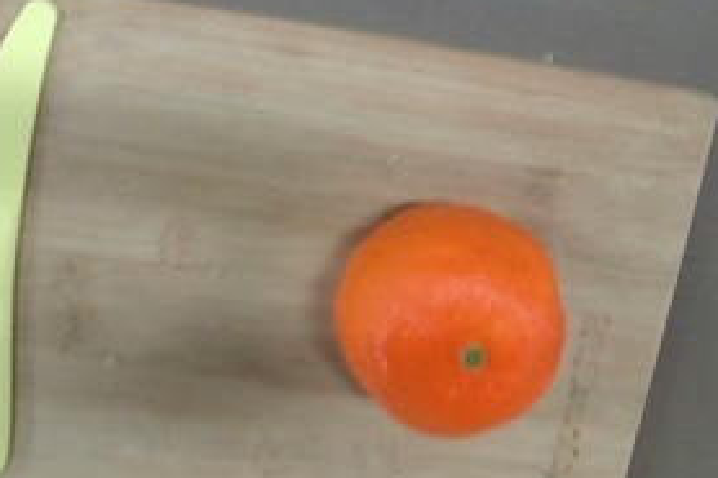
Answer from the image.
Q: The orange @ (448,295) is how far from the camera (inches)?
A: 11.9 in
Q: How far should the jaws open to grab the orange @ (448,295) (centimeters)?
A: 7.1 cm
